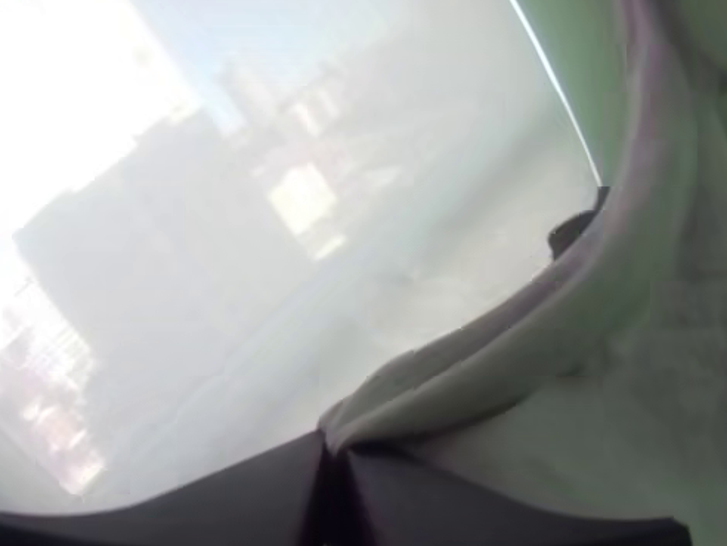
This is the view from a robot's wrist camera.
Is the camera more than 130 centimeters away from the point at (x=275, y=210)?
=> No.
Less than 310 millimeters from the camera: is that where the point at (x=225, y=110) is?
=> No.
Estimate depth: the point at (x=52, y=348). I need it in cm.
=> Looks like 53.5 centimeters.
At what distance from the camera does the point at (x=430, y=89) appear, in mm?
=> Roughly 870 millimeters from the viewpoint.
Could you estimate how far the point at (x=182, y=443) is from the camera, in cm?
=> About 62.6 centimeters.
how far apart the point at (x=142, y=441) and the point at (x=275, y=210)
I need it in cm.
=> About 36.4 centimeters, straight-line.
